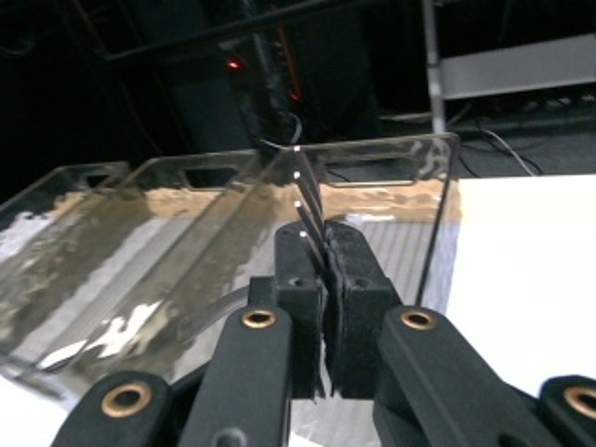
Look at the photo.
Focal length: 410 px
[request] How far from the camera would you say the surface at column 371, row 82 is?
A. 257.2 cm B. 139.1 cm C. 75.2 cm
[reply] B
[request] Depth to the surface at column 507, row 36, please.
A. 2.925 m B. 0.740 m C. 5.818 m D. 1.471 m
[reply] D
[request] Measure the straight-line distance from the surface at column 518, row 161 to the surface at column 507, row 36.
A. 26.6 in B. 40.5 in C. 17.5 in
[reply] C
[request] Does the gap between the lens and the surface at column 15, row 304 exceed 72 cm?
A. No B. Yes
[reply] A
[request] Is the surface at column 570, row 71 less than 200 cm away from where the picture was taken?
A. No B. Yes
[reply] B
